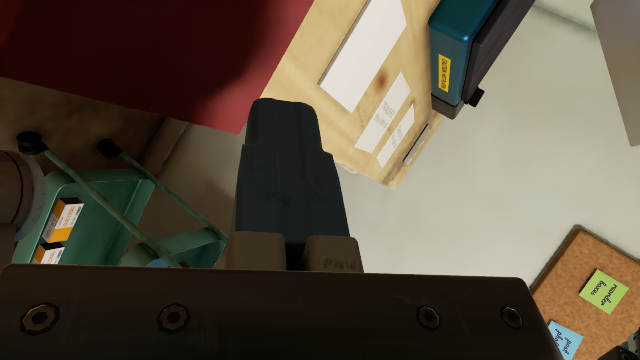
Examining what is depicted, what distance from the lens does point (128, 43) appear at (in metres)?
0.11

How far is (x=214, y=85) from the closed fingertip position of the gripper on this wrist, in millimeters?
46

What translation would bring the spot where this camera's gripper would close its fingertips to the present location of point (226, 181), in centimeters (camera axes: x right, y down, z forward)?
(-29.0, 1.7, 112.1)

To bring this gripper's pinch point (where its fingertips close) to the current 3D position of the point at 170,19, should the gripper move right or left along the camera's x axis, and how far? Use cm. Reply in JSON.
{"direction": "left", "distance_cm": 3.2}

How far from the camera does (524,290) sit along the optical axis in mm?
79

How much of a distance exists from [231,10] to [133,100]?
0.158 ft

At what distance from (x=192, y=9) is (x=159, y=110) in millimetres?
37

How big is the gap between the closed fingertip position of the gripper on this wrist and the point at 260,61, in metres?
0.06

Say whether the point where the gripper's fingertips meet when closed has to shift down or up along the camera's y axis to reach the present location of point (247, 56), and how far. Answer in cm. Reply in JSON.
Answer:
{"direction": "up", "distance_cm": 4.1}

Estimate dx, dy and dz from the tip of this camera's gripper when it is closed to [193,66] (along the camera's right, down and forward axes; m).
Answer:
(-0.031, -0.030, 0.010)

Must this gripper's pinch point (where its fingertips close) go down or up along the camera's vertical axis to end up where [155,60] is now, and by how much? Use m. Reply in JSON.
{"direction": "up", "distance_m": 0.027}

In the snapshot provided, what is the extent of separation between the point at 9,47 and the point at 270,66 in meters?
0.11

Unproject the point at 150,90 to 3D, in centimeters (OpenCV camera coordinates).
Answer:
(-5.8, -3.0, 13.0)

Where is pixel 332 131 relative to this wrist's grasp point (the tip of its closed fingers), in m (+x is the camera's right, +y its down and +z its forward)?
(0.027, -0.034, 0.232)

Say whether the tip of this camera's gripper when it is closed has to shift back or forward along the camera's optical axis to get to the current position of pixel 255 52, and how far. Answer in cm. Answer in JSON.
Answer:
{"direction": "forward", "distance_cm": 3.6}

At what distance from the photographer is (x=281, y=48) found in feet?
0.59

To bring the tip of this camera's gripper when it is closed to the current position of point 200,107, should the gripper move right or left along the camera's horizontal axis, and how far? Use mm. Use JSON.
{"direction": "left", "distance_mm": 34}

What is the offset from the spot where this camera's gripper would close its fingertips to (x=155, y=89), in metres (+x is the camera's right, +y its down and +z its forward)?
(-0.041, -0.019, 0.002)

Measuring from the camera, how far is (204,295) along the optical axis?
6.2cm

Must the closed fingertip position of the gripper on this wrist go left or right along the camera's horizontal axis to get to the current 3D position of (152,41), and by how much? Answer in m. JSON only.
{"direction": "left", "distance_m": 0.037}
